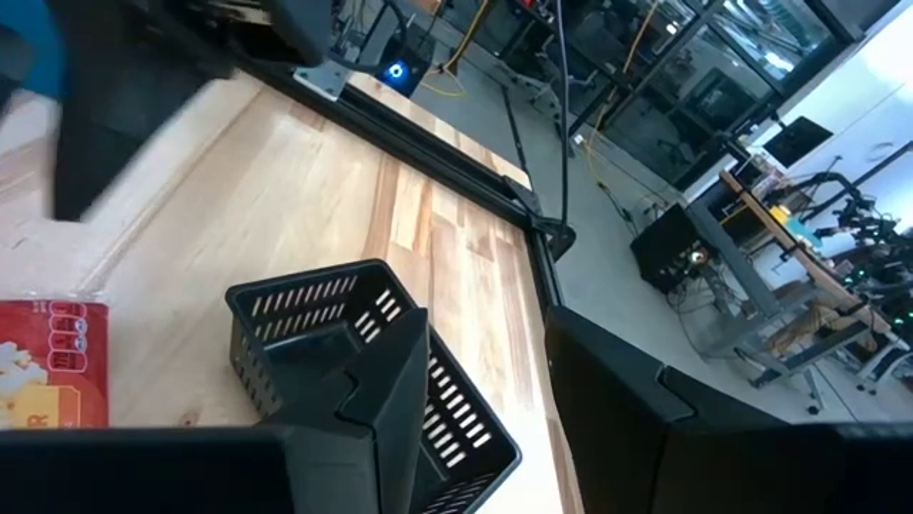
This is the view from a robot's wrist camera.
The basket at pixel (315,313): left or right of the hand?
left
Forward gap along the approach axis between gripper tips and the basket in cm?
16.5
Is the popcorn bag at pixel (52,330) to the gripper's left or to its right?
left
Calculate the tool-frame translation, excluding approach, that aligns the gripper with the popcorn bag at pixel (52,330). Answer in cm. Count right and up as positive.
[-19.1, -4.8]
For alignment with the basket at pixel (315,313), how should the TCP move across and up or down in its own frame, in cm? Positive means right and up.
[-9.8, -8.1]
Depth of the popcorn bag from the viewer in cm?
20.5
